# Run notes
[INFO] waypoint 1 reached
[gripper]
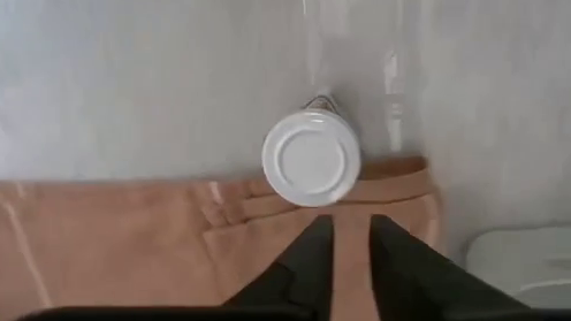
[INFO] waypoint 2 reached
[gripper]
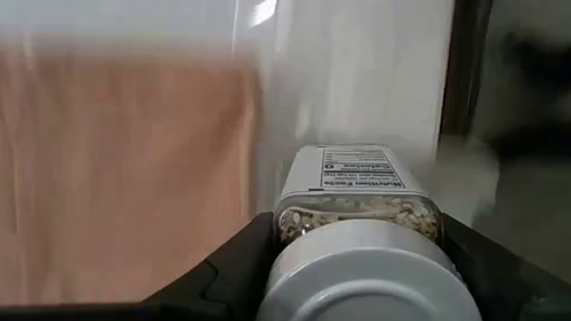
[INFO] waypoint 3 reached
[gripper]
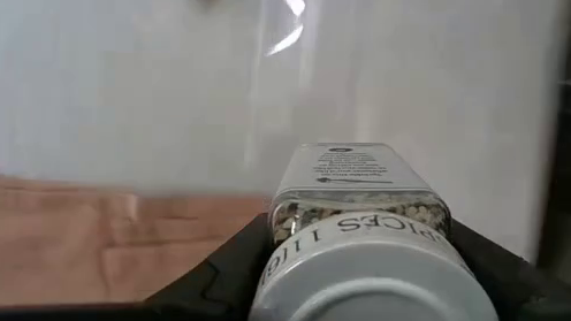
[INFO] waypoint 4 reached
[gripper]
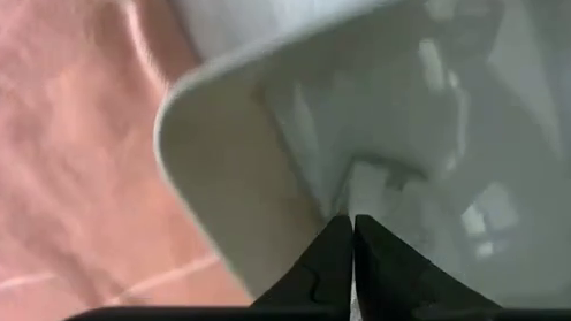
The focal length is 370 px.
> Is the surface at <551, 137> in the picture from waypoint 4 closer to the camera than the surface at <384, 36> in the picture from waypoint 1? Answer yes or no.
Yes
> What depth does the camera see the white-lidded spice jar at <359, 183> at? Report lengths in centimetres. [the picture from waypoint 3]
~8.9 cm
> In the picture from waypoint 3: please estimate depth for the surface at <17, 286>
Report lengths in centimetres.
~27.6 cm
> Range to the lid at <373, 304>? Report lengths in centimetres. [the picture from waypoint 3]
~6.1 cm
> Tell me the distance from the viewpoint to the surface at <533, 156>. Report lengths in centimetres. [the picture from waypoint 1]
~25.4 cm
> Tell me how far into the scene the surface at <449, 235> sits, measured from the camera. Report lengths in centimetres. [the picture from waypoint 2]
~8.7 cm
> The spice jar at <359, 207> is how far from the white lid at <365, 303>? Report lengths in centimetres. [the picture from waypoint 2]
~2.7 cm
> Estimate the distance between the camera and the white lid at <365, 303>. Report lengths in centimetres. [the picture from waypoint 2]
~6.5 cm
